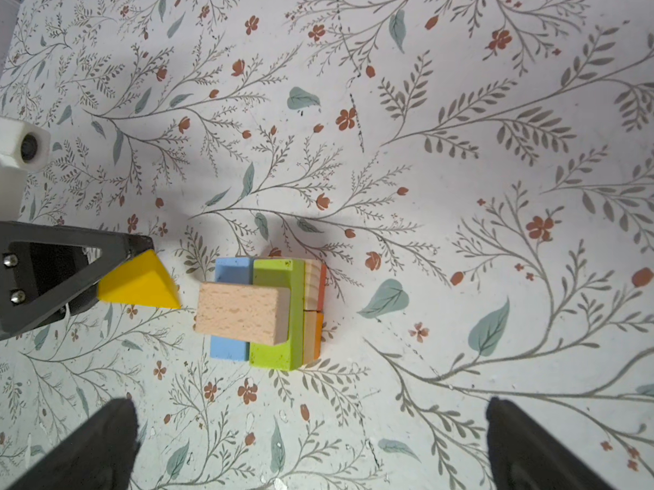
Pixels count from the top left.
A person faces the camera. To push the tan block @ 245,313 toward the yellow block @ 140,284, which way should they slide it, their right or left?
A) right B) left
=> A
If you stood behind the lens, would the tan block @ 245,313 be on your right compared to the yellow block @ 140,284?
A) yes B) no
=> A
